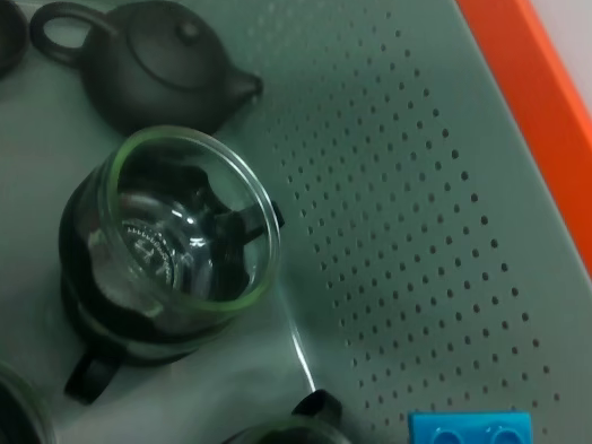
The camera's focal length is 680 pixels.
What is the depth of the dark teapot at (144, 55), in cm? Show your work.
Actual span ≈ 6.9 cm
Edge pixels: (94, 104), (190, 11)
Apparent span = sqrt((190 - 94)^2 + (104 - 11)^2) = 134 px
Distance = focal length * actual span / apparent span = 680 * 6.9 / 134 = 35.0 cm
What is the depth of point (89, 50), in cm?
35.2
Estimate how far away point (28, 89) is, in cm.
34.4
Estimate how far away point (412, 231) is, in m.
0.31
